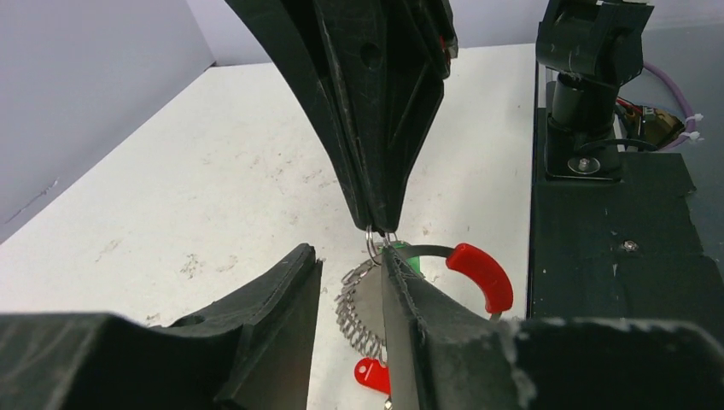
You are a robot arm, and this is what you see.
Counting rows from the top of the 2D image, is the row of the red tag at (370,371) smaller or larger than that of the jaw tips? larger
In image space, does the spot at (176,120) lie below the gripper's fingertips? no
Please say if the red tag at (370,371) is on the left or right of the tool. right
